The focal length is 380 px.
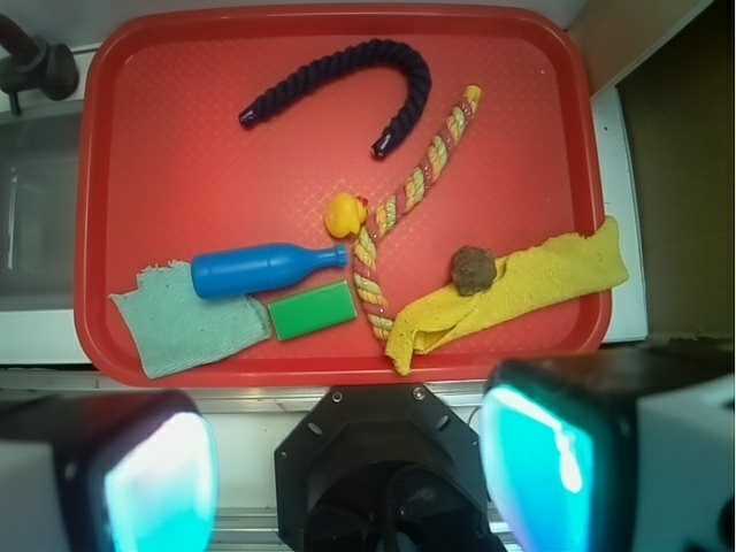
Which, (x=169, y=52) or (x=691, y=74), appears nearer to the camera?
(x=691, y=74)

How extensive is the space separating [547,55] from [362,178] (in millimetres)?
201

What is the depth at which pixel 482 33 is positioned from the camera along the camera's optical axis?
31.4 cm

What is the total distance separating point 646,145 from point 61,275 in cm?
49.8

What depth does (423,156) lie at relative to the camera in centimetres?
29.4

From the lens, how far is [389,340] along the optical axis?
0.279 metres

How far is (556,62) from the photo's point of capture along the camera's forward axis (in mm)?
313

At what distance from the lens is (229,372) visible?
0.279 m

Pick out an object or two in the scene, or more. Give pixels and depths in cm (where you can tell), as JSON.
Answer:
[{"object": "braided rope", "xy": [414, 173]}, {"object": "tray", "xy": [173, 173], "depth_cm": 29.8}, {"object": "green block", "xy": [312, 312], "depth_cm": 28.0}, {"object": "teal cloth", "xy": [184, 328], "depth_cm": 28.1}, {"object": "yellow cloth", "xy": [519, 289], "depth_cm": 28.6}, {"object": "brown rock", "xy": [472, 267], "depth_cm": 28.2}]

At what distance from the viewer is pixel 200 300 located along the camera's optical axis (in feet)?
0.921

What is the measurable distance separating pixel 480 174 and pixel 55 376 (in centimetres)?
37.8

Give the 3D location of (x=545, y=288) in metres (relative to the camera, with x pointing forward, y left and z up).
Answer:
(0.284, -0.149, -0.005)

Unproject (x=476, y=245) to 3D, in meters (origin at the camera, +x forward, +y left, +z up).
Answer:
(0.300, -0.101, 0.029)

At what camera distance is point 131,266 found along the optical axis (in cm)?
29.1

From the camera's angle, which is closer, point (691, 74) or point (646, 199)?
point (691, 74)

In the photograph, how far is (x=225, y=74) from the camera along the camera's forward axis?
0.306 meters

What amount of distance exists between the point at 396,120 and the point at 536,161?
0.402 ft
